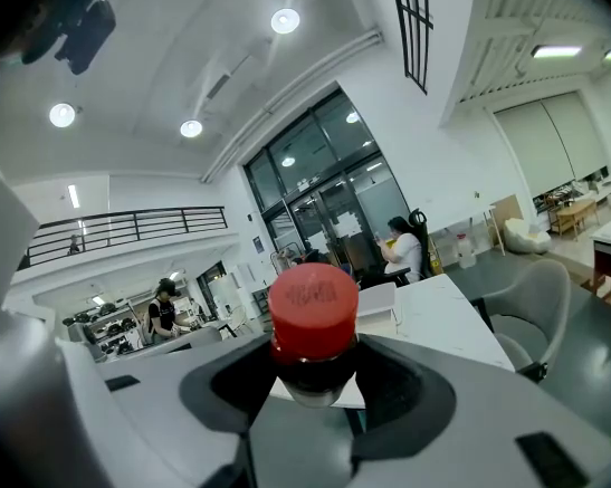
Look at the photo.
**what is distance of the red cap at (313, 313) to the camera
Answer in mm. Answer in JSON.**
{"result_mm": 96}

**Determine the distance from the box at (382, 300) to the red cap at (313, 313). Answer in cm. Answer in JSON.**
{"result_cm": 62.6}

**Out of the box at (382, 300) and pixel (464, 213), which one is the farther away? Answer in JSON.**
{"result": "pixel (464, 213)"}

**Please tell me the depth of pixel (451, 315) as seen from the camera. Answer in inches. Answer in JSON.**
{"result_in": 16.1}

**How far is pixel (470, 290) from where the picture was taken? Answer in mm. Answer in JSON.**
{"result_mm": 1425}

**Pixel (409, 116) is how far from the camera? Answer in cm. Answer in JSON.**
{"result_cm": 241.6}

